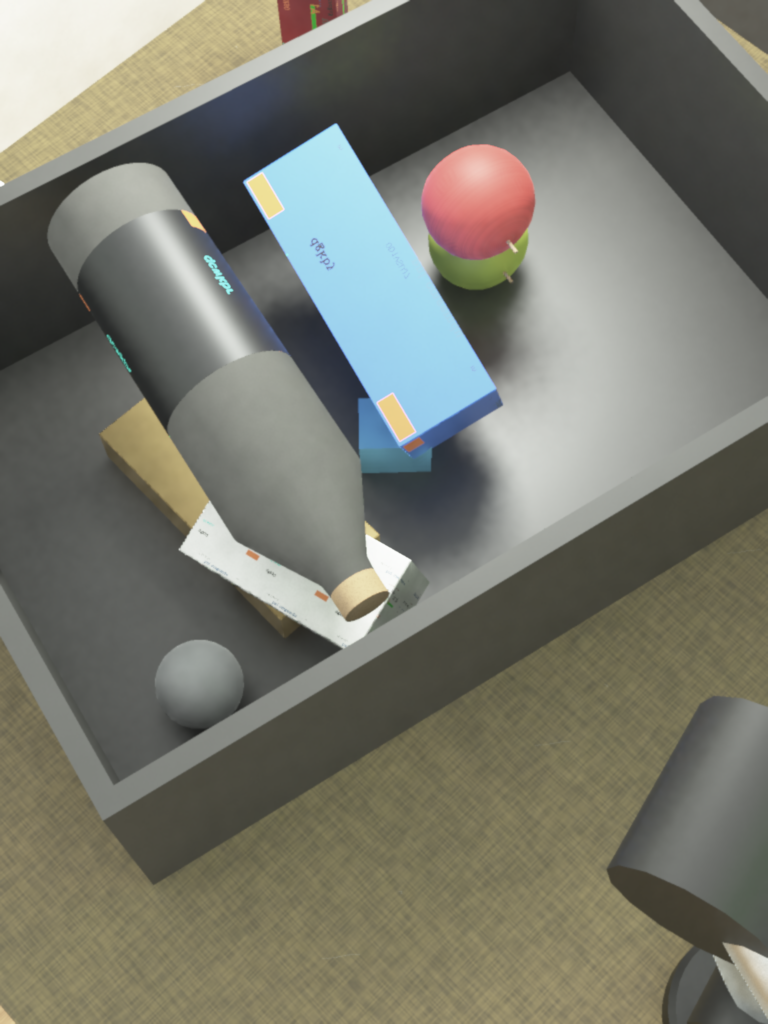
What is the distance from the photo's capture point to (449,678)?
98.1 centimetres

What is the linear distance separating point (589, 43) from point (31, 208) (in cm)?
45.1

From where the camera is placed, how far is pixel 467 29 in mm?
1123

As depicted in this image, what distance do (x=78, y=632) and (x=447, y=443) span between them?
28.7 cm

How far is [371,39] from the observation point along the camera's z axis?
1.072 meters

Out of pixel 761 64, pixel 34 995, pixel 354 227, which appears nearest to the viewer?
pixel 34 995

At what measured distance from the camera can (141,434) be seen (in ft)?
3.526

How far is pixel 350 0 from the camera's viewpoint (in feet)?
4.207

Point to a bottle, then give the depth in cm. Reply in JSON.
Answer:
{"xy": [218, 379], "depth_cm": 90.5}

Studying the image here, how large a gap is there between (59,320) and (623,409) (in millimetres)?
410

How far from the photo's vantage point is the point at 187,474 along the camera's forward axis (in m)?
1.061

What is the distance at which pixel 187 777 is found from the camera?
0.851 metres

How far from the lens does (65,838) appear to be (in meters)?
0.998

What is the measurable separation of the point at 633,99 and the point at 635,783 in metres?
0.513

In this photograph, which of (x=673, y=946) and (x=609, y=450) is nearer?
(x=673, y=946)

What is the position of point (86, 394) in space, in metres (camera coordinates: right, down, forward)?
(-0.215, -0.085, 1.130)

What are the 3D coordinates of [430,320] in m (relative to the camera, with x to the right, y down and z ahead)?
(0.030, -0.123, 1.009)

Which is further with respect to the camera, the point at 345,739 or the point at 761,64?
the point at 761,64
